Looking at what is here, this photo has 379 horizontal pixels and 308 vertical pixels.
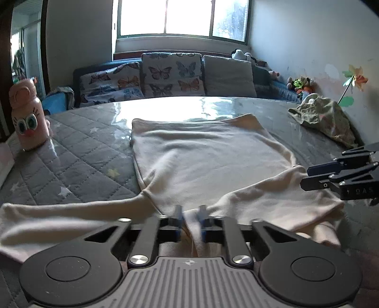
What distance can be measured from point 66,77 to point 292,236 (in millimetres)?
2134

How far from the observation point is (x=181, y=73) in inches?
61.62

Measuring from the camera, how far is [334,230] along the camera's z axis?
0.498 feet

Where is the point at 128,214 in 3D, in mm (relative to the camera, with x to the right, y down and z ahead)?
(-68, 51, 176)

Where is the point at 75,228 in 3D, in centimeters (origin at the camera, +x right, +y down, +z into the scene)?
(-12.9, 6.9, 15.5)

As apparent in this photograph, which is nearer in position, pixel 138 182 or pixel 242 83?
pixel 138 182

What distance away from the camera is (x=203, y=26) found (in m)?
2.08

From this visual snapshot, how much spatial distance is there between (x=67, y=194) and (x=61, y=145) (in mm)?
156

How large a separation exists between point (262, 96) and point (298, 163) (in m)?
1.94

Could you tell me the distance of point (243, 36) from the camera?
229.9 cm

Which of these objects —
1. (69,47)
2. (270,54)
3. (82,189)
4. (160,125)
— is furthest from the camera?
(270,54)

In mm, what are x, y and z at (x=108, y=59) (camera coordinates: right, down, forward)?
(-874, -1132, 1470)

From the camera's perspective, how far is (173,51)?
1.94 m

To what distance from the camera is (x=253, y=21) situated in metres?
2.03

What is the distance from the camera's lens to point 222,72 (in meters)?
1.69

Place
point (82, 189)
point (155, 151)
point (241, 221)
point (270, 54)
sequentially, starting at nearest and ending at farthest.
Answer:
1. point (241, 221)
2. point (82, 189)
3. point (155, 151)
4. point (270, 54)

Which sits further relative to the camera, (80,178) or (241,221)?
(80,178)

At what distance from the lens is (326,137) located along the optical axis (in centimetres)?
41.6

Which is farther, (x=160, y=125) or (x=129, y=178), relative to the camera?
(x=160, y=125)

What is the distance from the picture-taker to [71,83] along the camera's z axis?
4.633ft

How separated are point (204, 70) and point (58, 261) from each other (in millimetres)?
1948

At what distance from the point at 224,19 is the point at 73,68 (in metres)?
2.33
